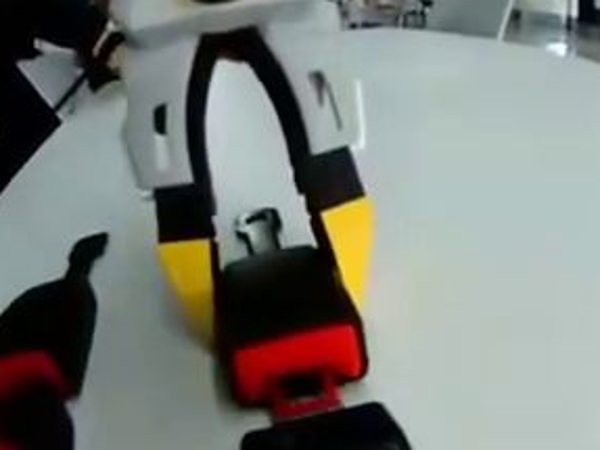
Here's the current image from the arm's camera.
1. Give the depth of the spot at (592, 285) relative to the camera. (Unit: cm)
18.5
2. Could you figure out which of the spot at (320, 271) and the spot at (170, 446) is farther away?
spot at (320, 271)
3. What distance separates the spot at (519, 289) from the spot at (268, 195) (cm)?
18.4
4. quick check: the spot at (339, 216) or the spot at (268, 195) closer to cam?
spot at (339, 216)
5. Tell me how far it is between the spot at (170, 446) and the spot at (339, 216). (Unit: cm)
11.1
6. Distance, the spot at (592, 285) to the spot at (320, 271) (cm)?
13.8
